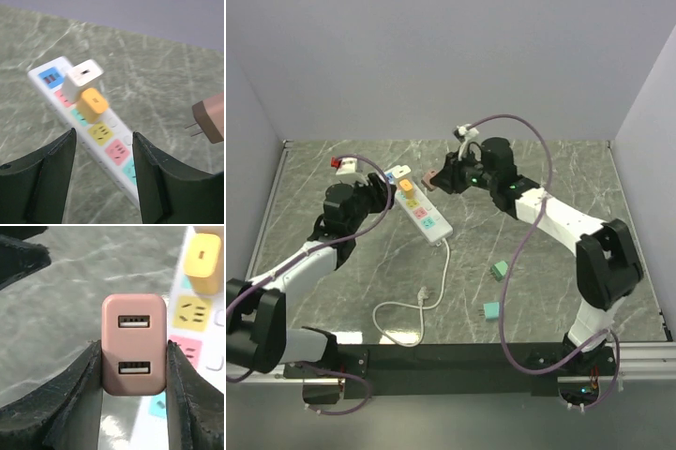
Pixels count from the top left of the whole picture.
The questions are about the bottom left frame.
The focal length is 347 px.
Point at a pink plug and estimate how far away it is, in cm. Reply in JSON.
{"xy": [134, 344], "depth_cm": 13.3}
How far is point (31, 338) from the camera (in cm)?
42.4
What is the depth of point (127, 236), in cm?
43.1
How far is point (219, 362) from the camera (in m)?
0.31
